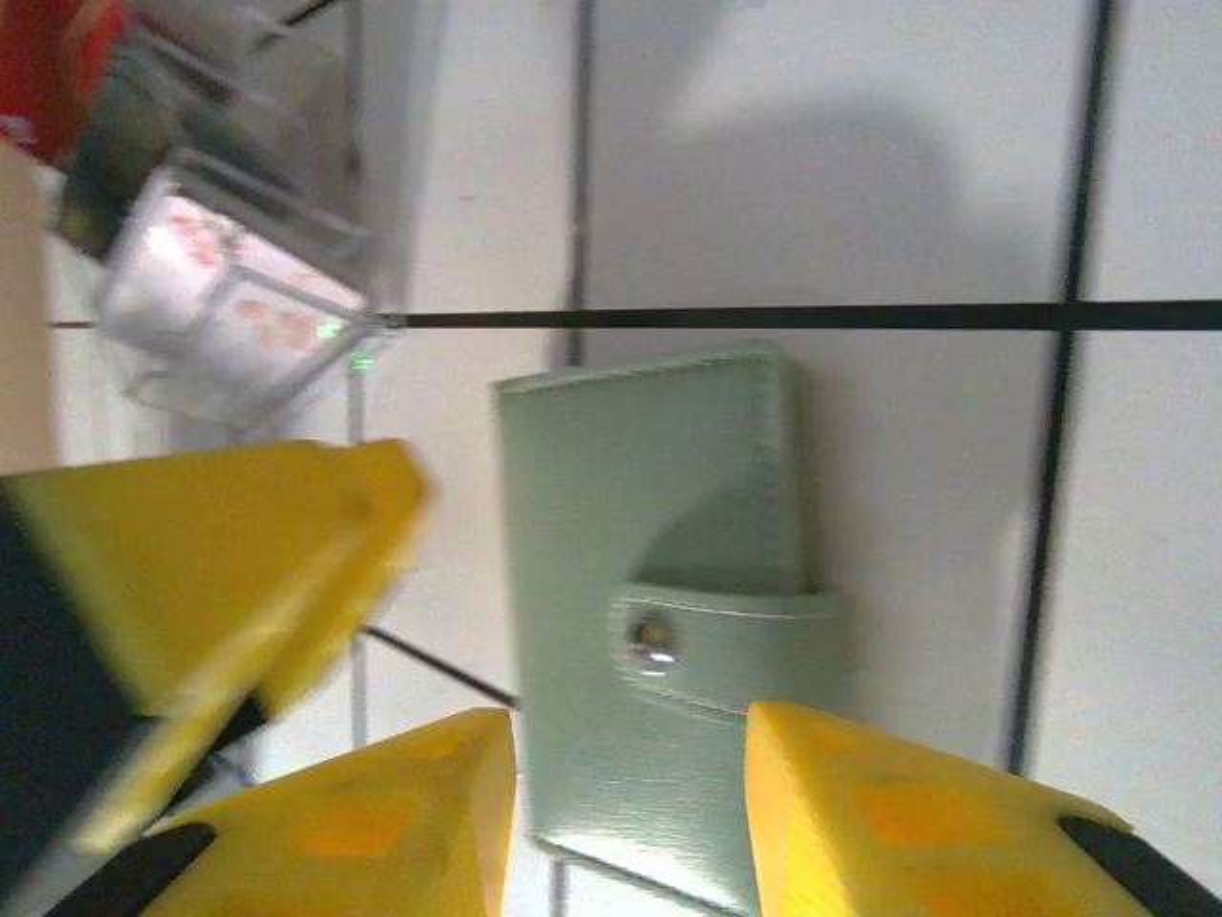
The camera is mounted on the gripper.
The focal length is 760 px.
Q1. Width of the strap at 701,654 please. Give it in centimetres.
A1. 2.2 centimetres.

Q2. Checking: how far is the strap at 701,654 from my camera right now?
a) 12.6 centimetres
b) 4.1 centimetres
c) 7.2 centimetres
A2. a)

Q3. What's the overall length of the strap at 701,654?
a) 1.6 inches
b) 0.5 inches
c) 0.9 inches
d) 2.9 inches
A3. a)

